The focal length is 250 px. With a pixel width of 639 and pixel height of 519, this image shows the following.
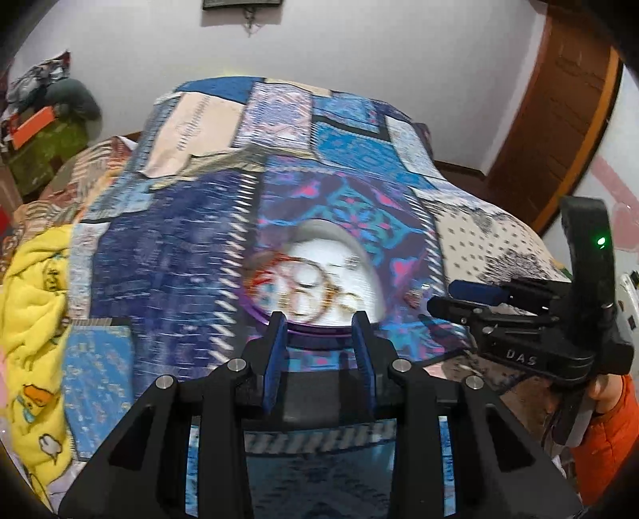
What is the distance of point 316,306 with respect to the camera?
16.3cm

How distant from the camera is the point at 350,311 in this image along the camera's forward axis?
0.162 meters

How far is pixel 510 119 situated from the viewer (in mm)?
1345

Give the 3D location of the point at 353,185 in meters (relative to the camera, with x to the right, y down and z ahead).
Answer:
(0.038, -0.084, 0.279)

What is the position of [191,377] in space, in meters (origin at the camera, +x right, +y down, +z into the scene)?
(-0.087, 0.081, 0.135)

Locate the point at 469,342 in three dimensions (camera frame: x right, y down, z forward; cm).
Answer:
(14.0, 8.0, 19.0)

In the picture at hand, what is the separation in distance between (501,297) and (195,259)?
0.875ft

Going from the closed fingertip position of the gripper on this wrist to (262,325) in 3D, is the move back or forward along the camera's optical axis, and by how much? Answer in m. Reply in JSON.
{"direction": "forward", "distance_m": 0.034}

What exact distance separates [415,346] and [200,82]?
0.755 m

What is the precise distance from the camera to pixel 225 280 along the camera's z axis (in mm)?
185

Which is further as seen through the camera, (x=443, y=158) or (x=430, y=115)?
(x=443, y=158)

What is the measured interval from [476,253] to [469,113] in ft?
5.940

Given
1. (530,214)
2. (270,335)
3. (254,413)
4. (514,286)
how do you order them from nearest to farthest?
(254,413)
(270,335)
(514,286)
(530,214)

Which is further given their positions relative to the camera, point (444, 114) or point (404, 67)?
point (444, 114)

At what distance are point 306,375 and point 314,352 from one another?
1.9cm

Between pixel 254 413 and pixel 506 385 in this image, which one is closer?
pixel 254 413

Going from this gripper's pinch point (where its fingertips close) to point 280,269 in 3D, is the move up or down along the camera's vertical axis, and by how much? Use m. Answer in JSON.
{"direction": "up", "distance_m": 0.026}

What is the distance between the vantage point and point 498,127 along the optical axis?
1481 millimetres

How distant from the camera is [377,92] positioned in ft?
4.042

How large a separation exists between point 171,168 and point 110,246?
21.8 cm

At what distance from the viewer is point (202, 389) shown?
0.066m

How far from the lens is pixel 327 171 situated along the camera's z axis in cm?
29.3

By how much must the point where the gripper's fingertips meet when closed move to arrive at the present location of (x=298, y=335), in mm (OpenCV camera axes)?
(-14, 16, 22)

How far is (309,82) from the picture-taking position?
1128 millimetres

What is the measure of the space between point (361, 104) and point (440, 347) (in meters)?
0.705

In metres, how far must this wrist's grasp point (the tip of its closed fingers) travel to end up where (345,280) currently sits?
0.056

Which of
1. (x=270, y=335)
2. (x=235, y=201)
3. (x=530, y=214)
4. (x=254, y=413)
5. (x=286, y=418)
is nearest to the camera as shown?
(x=254, y=413)
